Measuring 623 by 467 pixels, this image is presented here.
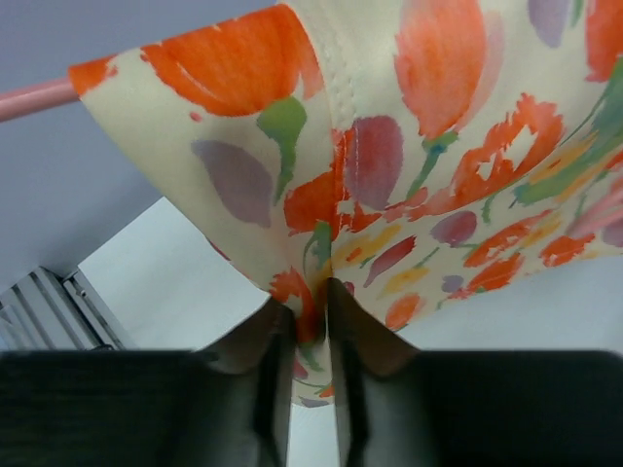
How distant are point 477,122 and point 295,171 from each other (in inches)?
2.17

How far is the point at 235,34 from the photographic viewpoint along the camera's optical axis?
0.076 meters

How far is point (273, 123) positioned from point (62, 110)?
1.750 ft

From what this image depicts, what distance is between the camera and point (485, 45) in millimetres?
93

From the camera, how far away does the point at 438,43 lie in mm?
89

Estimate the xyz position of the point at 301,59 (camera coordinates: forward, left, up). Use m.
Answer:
(0.078, 0.003, 0.037)

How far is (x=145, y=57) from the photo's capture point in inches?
2.86

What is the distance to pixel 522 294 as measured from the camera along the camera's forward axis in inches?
18.65

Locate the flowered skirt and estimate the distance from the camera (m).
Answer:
(409,146), 0.102 m

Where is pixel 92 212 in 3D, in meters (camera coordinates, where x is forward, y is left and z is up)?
(0.606, 0.356, 0.040)

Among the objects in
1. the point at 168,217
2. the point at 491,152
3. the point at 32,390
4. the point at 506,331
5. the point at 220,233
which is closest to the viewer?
the point at 32,390

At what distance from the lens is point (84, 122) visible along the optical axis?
20.31 inches

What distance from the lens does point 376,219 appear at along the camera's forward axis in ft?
0.405

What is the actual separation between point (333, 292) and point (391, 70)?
0.069m

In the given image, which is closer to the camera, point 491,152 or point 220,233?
point 220,233

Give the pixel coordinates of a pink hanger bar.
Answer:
[34, 97]

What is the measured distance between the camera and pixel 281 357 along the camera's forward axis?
85mm

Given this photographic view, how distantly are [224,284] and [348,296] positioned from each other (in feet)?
1.442

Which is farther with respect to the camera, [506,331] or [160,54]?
[506,331]
